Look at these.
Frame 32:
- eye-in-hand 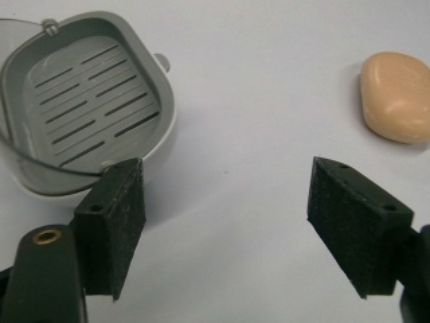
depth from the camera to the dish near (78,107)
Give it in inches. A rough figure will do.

6 inches

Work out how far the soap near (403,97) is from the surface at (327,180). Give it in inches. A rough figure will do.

7 inches

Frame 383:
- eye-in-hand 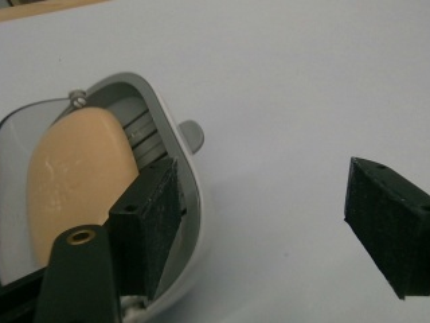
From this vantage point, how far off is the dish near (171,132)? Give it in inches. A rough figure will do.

6 inches

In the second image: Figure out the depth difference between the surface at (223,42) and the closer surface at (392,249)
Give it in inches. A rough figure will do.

8 inches

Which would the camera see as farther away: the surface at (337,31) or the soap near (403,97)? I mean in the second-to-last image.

The surface at (337,31)

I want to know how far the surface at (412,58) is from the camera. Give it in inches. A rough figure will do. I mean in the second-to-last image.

10 inches

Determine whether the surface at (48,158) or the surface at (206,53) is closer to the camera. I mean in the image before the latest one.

The surface at (48,158)

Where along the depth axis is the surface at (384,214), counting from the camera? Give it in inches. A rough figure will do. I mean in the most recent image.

3 inches

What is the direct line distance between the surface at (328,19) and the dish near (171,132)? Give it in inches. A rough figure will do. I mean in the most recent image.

10 inches

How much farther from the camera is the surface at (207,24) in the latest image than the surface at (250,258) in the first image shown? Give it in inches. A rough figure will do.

6 inches

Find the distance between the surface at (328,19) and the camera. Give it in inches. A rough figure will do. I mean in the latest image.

12 inches

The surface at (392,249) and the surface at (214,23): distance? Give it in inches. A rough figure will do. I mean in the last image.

11 inches

